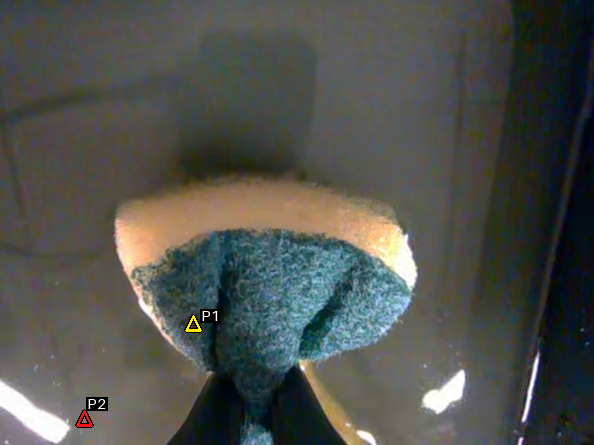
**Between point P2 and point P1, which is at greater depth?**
Point P2.

